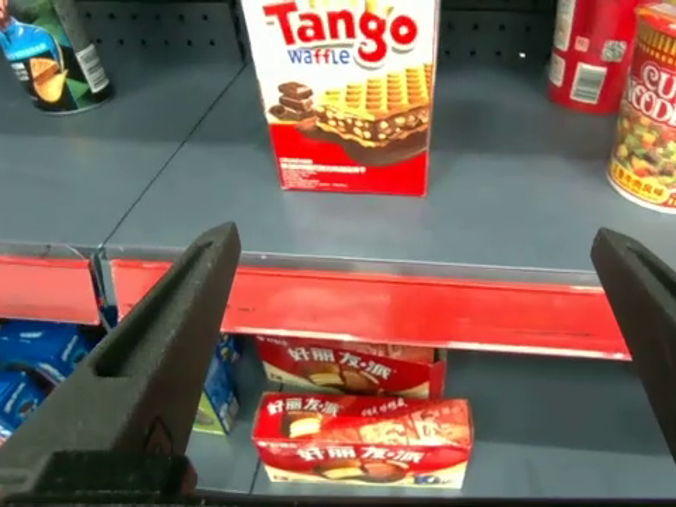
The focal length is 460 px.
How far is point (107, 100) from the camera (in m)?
0.424
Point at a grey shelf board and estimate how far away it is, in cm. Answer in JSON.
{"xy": [511, 213], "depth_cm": 28.9}
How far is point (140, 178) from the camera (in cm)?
33.0
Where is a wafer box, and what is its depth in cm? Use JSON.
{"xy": [342, 51], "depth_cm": 25.8}
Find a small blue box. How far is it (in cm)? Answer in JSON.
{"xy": [45, 347], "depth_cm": 56.2}
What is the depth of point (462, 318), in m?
0.259
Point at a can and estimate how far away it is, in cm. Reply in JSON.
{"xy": [37, 28], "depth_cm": 35.9}
